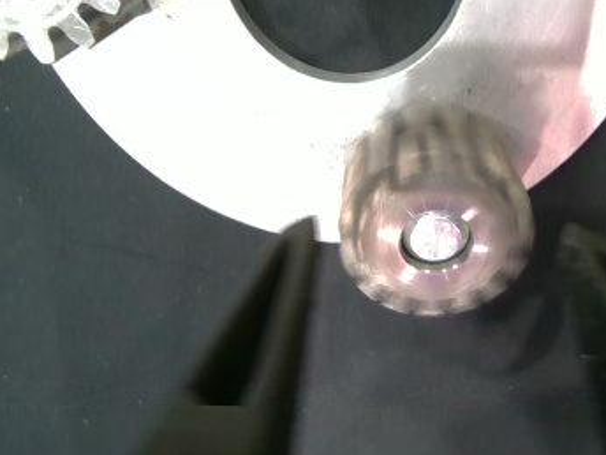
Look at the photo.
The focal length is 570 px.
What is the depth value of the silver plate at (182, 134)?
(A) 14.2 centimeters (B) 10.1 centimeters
(A) 14.2 centimeters
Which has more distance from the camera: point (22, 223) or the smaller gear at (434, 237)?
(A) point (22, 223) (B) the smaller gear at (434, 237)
(A) point (22, 223)
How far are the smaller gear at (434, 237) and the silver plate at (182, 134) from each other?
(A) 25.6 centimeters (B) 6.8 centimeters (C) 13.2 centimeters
(B) 6.8 centimeters
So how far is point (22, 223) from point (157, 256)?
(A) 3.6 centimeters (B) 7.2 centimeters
(A) 3.6 centimeters
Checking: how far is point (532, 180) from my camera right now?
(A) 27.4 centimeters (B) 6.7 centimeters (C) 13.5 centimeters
(C) 13.5 centimeters
